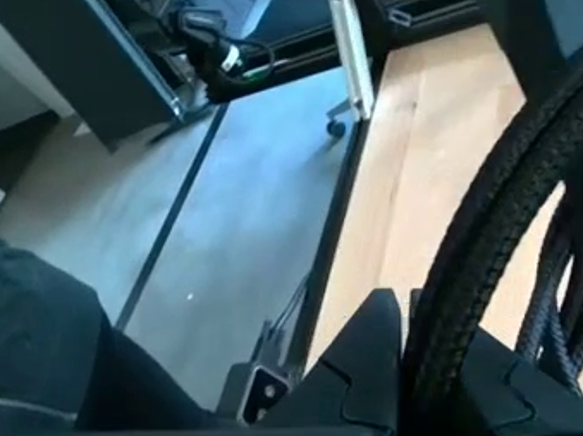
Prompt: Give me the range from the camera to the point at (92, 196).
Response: 305.7 cm

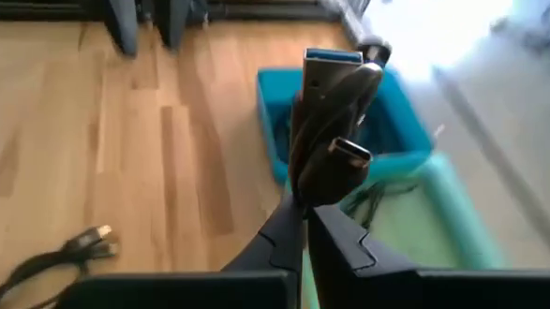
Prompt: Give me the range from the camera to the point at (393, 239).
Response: 44.4 cm

